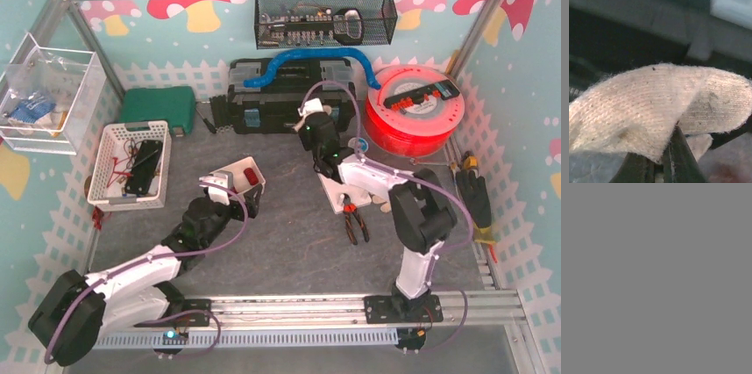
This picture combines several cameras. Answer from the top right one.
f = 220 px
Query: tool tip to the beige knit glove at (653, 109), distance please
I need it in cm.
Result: 2.2 cm
